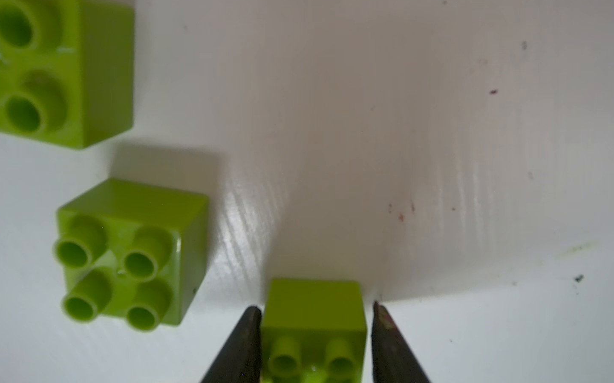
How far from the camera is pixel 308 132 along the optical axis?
8.5 centimetres

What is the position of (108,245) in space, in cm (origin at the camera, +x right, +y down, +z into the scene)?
(-5.2, 1.3, 7.8)

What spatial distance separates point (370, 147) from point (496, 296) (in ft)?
0.239

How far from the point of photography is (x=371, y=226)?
0.097 meters

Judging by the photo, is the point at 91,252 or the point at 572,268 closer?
the point at 91,252

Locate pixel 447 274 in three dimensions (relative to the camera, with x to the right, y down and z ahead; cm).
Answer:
(5.0, 2.7, 10.4)

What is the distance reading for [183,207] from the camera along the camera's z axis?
0.276 feet

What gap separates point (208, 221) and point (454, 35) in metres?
0.089

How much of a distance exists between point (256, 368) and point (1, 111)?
8.7 cm

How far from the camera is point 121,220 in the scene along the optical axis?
75 millimetres

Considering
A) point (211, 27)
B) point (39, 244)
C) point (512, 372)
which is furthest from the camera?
point (512, 372)

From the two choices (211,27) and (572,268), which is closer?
(211,27)

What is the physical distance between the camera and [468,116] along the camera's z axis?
0.270 ft

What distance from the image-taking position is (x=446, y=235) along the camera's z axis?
3.87 inches

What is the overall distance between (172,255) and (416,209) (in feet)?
0.244

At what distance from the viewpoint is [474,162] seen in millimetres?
88

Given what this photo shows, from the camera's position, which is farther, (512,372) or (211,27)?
(512,372)

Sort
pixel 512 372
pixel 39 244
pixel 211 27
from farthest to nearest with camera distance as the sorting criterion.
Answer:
1. pixel 512 372
2. pixel 39 244
3. pixel 211 27

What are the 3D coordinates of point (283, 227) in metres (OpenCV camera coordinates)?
(-0.008, 0.011, 0.097)

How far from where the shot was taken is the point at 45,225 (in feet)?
0.313

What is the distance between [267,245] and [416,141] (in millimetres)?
58

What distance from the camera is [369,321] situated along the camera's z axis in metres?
0.111

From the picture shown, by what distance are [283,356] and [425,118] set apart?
76mm
